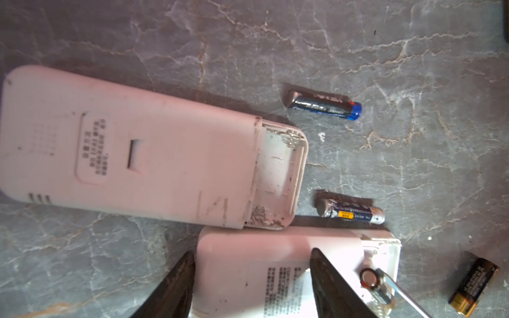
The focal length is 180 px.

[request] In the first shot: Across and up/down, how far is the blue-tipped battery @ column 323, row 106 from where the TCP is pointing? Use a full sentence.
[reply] Getting the TCP in line with the blue-tipped battery @ column 323, row 106 takes 4.0 cm right and 6.7 cm up.
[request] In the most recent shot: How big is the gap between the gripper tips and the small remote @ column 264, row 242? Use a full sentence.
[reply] The Euclidean distance from the gripper fingertips to the small remote @ column 264, row 242 is 1.2 cm.
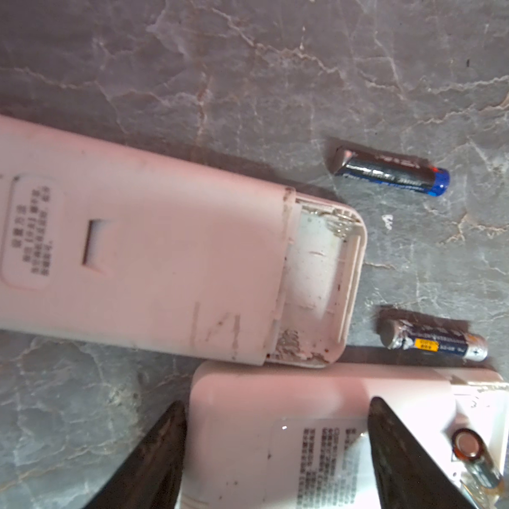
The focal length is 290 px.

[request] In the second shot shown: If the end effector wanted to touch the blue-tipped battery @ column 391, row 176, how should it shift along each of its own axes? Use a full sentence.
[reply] The fingertips will meet the blue-tipped battery @ column 391, row 176 after a gripper-frame move of 4.1 cm right, 6.5 cm up and 3.9 cm forward.
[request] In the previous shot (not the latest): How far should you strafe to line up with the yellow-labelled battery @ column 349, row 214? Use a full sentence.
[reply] To line the gripper up with the yellow-labelled battery @ column 349, row 214, it needs to move 5.9 cm right.
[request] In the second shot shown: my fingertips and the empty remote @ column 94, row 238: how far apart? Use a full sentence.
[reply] From the fingertips, the distance to the empty remote @ column 94, row 238 comes to 7.5 cm.
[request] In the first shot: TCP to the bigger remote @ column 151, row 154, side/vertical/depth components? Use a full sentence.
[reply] The arm brings its fingertips to the bigger remote @ column 151, row 154 by translating the gripper 4.3 cm left, 5.4 cm up and 1.0 cm forward.
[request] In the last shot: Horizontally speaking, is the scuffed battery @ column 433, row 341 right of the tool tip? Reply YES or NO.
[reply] YES.
